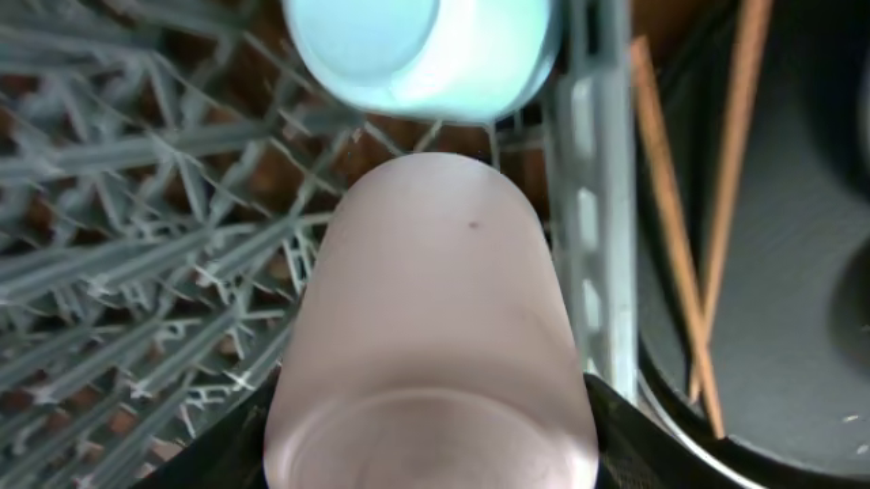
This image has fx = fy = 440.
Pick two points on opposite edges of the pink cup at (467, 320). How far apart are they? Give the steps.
Physical size: about 5.8 cm
Edges: (297, 320), (567, 320)
Size in pixels = 567 - 297 = 270 px
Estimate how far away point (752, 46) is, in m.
0.19
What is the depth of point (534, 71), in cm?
15.8
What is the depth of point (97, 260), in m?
0.25
